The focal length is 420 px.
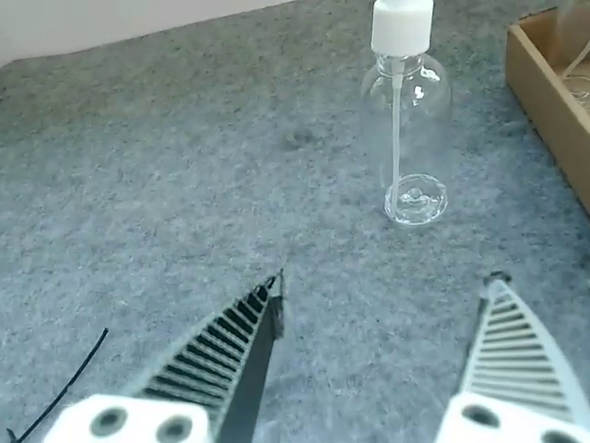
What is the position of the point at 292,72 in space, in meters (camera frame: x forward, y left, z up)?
(0.355, 0.001, 0.126)

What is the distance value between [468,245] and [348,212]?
72 mm

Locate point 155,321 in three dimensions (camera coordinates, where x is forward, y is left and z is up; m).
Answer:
(0.254, 0.085, -0.061)

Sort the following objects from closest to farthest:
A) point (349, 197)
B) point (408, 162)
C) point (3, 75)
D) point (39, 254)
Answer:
1. point (408, 162)
2. point (349, 197)
3. point (39, 254)
4. point (3, 75)

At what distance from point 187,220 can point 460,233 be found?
0.586 feet

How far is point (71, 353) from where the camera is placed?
25.8cm

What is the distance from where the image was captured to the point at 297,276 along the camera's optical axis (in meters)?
0.244

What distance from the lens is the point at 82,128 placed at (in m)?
0.398

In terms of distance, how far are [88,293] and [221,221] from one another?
10.1 centimetres

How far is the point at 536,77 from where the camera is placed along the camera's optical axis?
0.238m

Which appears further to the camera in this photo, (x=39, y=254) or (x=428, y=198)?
(x=39, y=254)

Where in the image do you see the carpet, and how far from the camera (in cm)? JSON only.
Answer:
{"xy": [139, 185], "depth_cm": 32.9}

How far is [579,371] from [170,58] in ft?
1.375

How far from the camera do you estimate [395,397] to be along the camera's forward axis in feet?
0.635

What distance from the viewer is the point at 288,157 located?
30.1cm

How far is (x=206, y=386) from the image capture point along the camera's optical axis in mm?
90

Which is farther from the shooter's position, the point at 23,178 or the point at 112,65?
the point at 112,65

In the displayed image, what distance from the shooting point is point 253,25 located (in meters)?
0.415
